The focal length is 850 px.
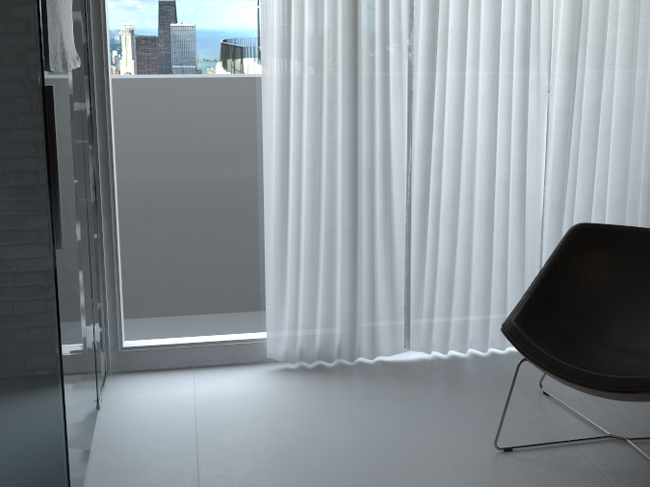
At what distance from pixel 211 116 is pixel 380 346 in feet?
4.03

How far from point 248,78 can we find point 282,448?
148 cm

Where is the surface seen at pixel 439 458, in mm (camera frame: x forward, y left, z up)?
(2897, -386, -722)

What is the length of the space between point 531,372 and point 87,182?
196 cm

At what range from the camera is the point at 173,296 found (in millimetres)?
3650

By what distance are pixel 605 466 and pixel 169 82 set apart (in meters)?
2.17

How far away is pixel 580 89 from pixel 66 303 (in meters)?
2.30

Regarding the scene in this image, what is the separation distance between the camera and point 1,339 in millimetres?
2304

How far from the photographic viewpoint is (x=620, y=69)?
11.9 feet

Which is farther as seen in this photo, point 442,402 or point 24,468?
point 442,402

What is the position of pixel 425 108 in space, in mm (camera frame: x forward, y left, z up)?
(3497, -415, 562)

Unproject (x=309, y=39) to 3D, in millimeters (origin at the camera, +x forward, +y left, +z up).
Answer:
(3390, 62, 821)

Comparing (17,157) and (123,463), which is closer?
(17,157)

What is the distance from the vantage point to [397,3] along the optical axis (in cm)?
336

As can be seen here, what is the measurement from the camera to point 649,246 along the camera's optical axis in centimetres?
316

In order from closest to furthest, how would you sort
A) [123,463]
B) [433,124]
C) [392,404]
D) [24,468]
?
[24,468] < [123,463] < [392,404] < [433,124]

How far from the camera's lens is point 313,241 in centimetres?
354

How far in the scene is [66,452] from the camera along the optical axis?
7.92 feet

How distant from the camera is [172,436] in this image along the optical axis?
307 centimetres

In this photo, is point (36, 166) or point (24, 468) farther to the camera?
point (24, 468)

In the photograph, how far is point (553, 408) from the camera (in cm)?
326

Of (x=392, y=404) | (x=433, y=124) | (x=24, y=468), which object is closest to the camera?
(x=24, y=468)

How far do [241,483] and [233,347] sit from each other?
100 centimetres
